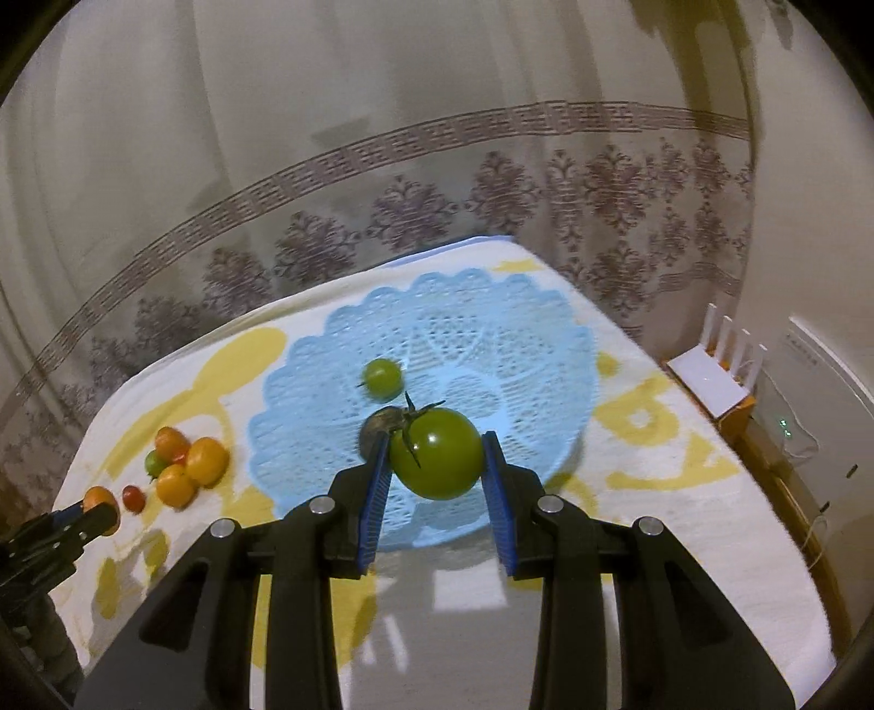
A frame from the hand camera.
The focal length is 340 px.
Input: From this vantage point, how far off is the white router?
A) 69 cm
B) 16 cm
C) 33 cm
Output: A)
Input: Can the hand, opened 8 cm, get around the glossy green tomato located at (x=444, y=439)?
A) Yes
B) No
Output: A)
